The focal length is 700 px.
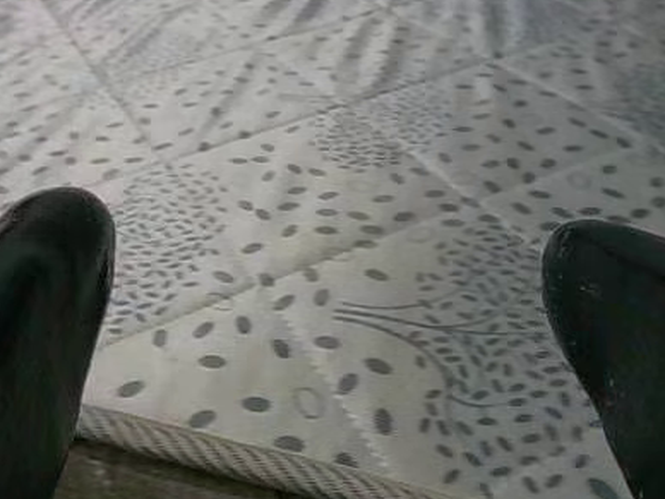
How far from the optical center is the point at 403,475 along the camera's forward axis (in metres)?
0.203

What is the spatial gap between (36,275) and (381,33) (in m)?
0.390

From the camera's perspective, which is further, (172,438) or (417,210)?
(417,210)

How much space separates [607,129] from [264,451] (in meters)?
0.231

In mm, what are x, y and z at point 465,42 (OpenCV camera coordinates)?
(80, -126, 417)

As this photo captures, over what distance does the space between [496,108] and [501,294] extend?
0.135 metres

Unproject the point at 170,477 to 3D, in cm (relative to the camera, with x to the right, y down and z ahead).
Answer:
(-4.9, 6.8, 21.1)

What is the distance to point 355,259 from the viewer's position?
0.888 ft

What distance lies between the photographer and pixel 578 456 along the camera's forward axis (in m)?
0.206

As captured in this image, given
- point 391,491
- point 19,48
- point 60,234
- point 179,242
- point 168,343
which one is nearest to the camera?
point 60,234

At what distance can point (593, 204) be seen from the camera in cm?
29.4

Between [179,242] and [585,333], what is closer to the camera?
[585,333]

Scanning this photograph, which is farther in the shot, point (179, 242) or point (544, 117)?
point (544, 117)

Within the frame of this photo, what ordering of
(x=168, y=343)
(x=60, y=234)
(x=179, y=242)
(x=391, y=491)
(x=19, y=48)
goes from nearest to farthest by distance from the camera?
(x=60, y=234) < (x=391, y=491) < (x=168, y=343) < (x=179, y=242) < (x=19, y=48)

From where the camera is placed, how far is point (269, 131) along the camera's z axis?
347 mm

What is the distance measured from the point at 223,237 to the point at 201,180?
45mm

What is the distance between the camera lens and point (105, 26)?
0.469m

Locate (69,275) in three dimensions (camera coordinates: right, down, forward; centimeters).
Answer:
(-3.1, 0.3, 8.2)

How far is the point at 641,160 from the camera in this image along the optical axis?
317 millimetres

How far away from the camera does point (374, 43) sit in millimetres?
421

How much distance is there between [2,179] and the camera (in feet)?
1.070

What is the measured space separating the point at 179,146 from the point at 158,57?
112 mm

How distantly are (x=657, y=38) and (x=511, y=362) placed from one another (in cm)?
27.8
